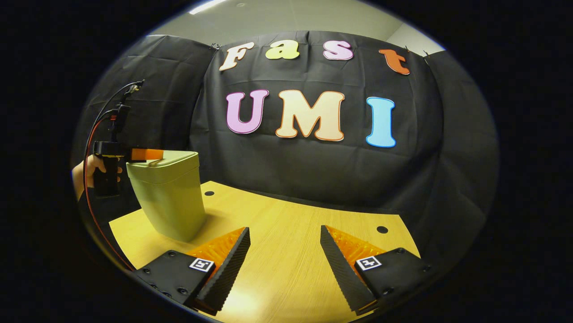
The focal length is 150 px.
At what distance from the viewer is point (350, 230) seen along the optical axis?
0.476 m

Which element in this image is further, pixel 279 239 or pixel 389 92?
pixel 389 92

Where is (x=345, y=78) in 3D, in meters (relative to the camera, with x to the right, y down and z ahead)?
(0.348, -0.608, 0.589)

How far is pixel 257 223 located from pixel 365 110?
0.781 m

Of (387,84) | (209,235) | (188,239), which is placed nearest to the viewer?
(188,239)

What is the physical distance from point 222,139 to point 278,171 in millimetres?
451

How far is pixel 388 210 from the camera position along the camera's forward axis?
2.313 ft

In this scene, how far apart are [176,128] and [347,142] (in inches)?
45.14

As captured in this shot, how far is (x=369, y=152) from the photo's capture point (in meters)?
0.652

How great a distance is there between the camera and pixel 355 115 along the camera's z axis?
2.060ft

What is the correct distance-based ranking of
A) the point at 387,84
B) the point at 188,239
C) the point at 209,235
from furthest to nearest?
the point at 387,84 > the point at 209,235 > the point at 188,239

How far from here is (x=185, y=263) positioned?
6.1 cm

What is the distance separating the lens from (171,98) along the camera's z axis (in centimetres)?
67.7

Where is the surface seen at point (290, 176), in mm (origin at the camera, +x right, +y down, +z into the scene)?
(46, 1, 821)

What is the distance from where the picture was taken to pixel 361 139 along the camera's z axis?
0.649 meters

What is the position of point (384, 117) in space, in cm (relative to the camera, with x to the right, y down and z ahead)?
(52.7, -34.1, 57.6)

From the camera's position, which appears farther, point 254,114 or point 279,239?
point 254,114

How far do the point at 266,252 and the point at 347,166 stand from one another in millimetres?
595

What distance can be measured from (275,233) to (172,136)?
1021 mm

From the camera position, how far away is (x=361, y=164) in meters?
0.680

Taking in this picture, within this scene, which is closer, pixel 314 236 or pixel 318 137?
pixel 314 236

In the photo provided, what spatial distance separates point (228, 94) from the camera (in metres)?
0.804

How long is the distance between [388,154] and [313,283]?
734mm
